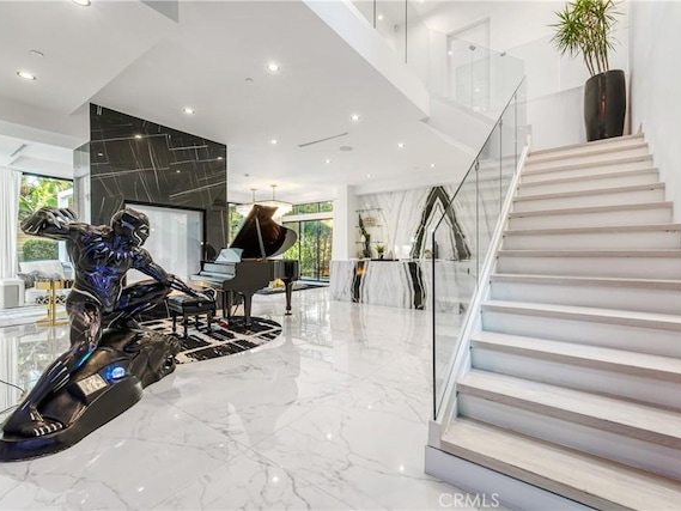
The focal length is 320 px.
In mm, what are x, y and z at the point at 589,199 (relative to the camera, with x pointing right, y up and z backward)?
(2411, 542, -3050)

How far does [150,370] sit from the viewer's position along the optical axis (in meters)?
2.75

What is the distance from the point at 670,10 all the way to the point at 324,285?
9553 millimetres

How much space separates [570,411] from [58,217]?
3.14 metres

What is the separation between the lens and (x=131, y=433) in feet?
6.78

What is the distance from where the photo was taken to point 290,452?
185 centimetres

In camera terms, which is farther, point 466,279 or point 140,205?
point 140,205

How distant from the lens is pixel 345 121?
5286mm

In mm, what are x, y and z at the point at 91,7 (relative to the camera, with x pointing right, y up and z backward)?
(-1994, 1990, -2657)

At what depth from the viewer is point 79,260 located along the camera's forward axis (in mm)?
2231

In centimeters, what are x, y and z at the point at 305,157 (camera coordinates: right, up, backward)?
(-77, 222, -735)

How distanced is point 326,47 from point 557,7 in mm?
5654

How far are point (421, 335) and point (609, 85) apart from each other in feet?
14.0

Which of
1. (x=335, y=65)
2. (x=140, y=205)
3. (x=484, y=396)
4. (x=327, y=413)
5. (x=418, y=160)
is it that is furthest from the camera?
(x=418, y=160)

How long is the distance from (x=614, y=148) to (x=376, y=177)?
241 inches

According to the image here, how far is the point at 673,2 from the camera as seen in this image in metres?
2.60

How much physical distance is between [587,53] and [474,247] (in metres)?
4.27

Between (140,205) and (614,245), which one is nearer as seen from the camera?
(614,245)

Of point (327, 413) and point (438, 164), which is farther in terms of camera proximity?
point (438, 164)

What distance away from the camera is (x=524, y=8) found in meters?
6.34

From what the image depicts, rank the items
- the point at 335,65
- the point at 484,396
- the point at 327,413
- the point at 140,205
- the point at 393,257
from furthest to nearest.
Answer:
the point at 393,257 → the point at 140,205 → the point at 335,65 → the point at 327,413 → the point at 484,396

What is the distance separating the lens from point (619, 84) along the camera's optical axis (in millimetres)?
4257

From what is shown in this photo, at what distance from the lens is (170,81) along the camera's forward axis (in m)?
4.02
